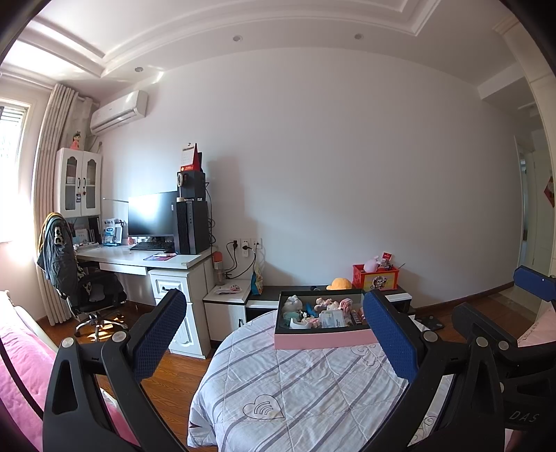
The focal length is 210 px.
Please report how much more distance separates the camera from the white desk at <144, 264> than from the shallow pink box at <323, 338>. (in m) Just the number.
0.77

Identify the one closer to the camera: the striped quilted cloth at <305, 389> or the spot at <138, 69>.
striped quilted cloth at <305, 389>

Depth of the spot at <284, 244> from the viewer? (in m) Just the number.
1.69

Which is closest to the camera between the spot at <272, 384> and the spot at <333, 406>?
spot at <333, 406>

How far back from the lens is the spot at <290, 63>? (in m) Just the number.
1.55

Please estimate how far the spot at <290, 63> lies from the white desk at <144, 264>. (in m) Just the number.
2.07

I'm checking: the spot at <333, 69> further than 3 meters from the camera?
no

